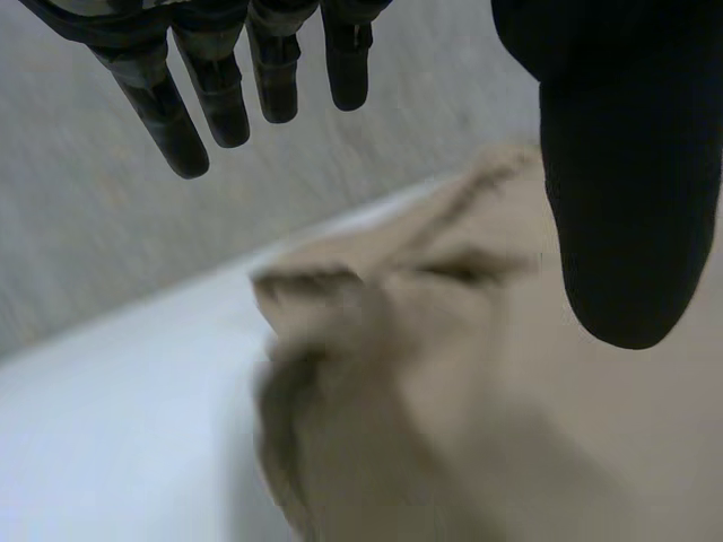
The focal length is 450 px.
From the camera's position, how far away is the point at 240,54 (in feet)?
1.885

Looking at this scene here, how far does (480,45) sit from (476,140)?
5.61 inches

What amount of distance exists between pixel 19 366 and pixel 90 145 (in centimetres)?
28.3

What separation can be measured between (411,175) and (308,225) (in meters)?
0.181

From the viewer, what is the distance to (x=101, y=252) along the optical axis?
57.9 centimetres

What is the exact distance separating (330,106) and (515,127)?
322mm

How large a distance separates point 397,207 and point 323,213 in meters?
0.110

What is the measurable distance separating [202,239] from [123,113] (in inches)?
7.23

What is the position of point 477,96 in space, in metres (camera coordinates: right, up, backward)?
(0.183, 0.284, -0.704)

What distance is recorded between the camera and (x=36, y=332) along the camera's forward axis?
57.7cm

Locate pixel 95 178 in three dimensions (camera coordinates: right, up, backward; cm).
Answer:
(-33.7, 12.1, -55.5)

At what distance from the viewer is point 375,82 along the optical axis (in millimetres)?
645

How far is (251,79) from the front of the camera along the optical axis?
58.5cm

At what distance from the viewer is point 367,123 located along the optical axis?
65.5 centimetres

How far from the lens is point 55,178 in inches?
21.30

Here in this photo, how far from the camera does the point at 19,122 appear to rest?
0.515m

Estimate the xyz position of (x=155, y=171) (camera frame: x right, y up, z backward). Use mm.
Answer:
(-271, 136, -576)

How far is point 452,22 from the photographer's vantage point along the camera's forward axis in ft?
2.166
